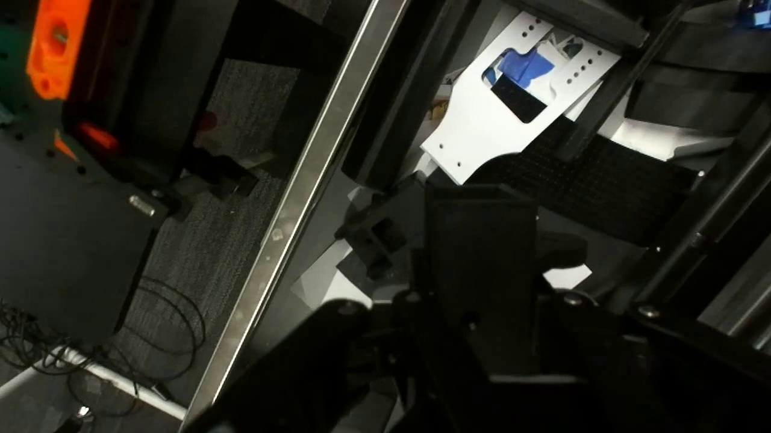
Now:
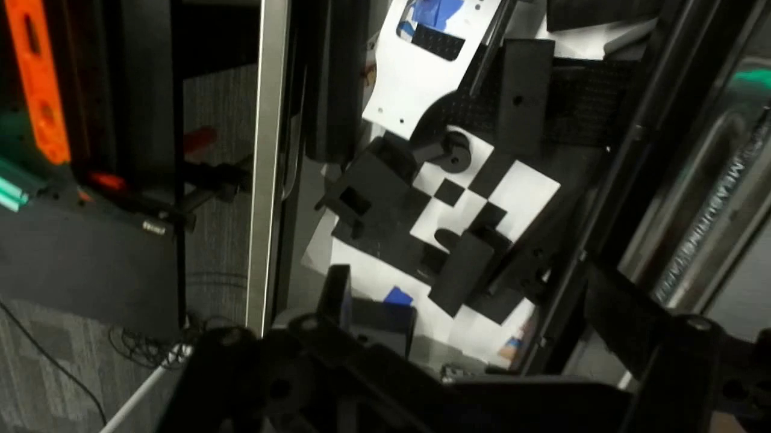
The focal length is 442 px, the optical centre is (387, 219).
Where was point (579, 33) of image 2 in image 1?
[650, 129]
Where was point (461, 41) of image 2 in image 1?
[542, 105]
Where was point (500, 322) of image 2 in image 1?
hidden
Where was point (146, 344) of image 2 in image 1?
[23, 337]
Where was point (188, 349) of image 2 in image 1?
[71, 353]
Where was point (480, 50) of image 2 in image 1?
[560, 122]
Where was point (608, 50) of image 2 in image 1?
[676, 154]
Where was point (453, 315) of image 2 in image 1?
hidden
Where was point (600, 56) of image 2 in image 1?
[665, 157]
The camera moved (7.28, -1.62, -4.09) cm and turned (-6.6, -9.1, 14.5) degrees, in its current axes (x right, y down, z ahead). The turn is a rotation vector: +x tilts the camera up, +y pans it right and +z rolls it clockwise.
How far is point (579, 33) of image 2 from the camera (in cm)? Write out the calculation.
In image 1: (650, 129)
Lens distortion: small
Without the rotation = (650, 129) rotated by (6.6, 9.1, -14.5) degrees = (725, -23)
Shift in x = 725 - 579 = 146 px
Pixels from centre = 725 - 387 = 338 px
Depth = (focal length * move right - pixels from centre * move ahead) / shift = (442 * 7.28 - 338 * (-4.09)) / 146 = (3217.76 - (-1382.42)) / 146 = 4600.18 / 146 = 31.5 cm
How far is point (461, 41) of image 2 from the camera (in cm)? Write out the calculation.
In image 1: (542, 105)
Lens distortion: small
Without the rotation = (542, 105) rotated by (6.6, 9.1, -14.5) degrees = (589, -10)
Shift in x = 589 - 461 = 128 px
Pixels from centre = 589 - 387 = 202 px
Depth = (focal length * move right - pixels from centre * move ahead) / shift = (442 * 7.28 - 202 * (-4.09)) / 128 = (3217.76 - (-826.18)) / 128 = 4043.94 / 128 = 31.6 cm
